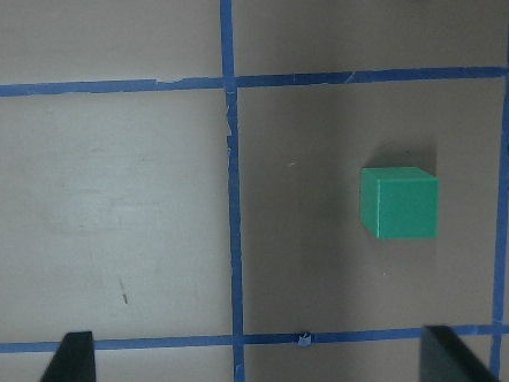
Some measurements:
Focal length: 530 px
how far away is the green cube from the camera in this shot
Maybe 16.7 inches.
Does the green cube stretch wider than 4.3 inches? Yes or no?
No.
